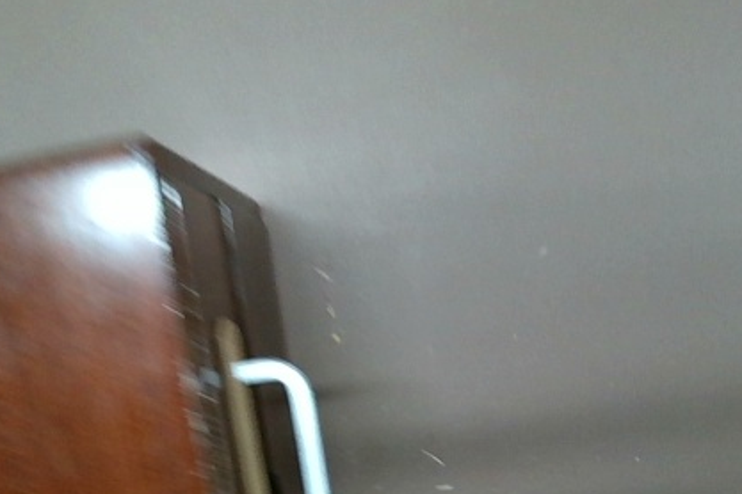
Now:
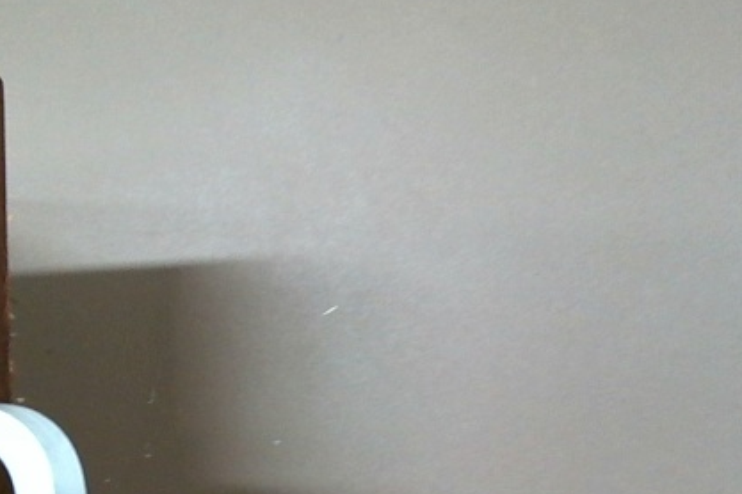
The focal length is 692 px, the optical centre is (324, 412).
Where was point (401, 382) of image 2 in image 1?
[593, 285]
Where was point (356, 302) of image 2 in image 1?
[561, 238]
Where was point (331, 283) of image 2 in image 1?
[544, 228]
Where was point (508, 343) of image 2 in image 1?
[658, 254]
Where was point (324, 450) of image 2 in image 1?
[547, 333]
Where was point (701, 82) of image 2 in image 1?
out of view
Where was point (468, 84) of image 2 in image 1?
[625, 89]
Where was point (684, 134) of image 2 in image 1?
out of view
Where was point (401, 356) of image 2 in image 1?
[592, 269]
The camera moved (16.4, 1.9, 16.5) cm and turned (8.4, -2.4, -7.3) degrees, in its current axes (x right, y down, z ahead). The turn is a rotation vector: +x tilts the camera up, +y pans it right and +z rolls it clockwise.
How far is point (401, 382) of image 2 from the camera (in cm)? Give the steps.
In image 1: (593, 285)
Lens distortion: small
Without the rotation = (593, 285) rotated by (-8.4, 2.4, 7.3) degrees = (631, 423)
Parallax in x = 631 - 401 = 230 px
Pixels from centre = 631 - 324 = 307 px
Depth = (focal length * move right - pixels from centre * move ahead) / parallax = (692 * 16.4 - 307 * 16.5) / 230 = (11348.8 - 5065.5) / 230 = 6283.3 / 230 = 27.3 cm
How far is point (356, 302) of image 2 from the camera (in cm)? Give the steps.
In image 1: (561, 238)
Lens distortion: small
Without the rotation = (561, 238) rotated by (-8.4, 2.4, 7.3) degrees = (602, 373)
Parallax in x = 602 - 356 = 246 px
Pixels from centre = 602 - 324 = 278 px
Depth = (focal length * move right - pixels from centre * move ahead) / parallax = (692 * 16.4 - 278 * 16.5) / 246 = (11348.8 - 4587) / 246 = 6761.8 / 246 = 27.5 cm
